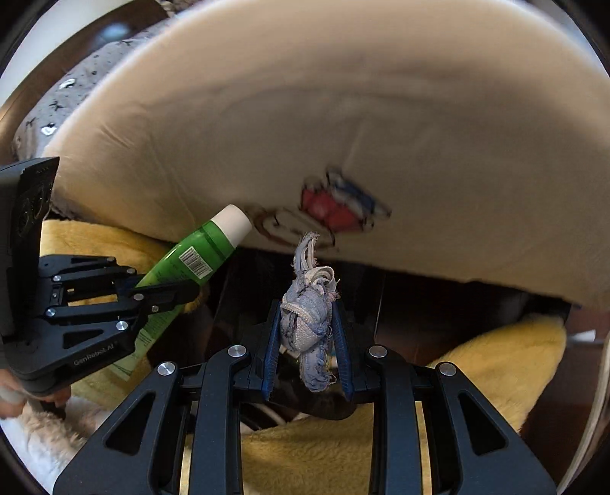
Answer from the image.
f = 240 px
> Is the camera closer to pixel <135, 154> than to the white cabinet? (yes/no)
I'd need a view that shows the white cabinet, and this one doesn't.
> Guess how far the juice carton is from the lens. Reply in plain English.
I'd need a view that shows the juice carton, and this one doesn't.
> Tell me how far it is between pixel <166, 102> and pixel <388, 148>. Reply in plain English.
Close to 12.6 centimetres.
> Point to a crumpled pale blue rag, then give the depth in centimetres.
<307, 324>, 9.9 centimetres
